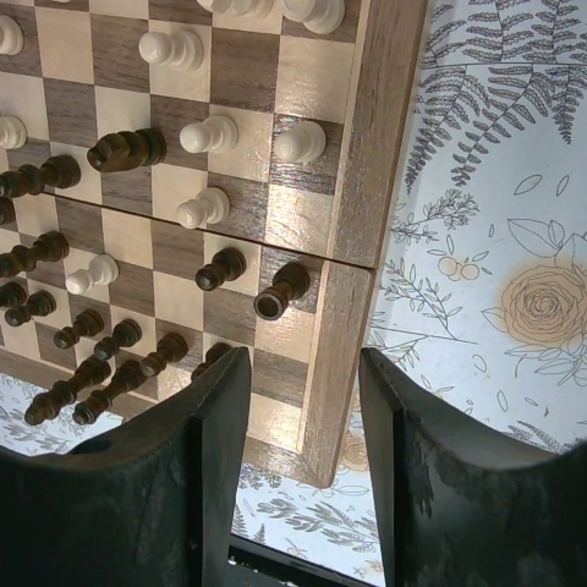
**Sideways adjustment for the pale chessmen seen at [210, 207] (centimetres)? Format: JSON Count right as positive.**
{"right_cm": -4.1}

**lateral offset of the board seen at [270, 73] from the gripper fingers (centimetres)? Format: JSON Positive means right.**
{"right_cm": -1.3}

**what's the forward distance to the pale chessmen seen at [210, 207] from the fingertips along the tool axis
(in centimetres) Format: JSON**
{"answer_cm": 8.9}

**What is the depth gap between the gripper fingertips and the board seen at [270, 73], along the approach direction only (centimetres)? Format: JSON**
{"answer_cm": 11.6}

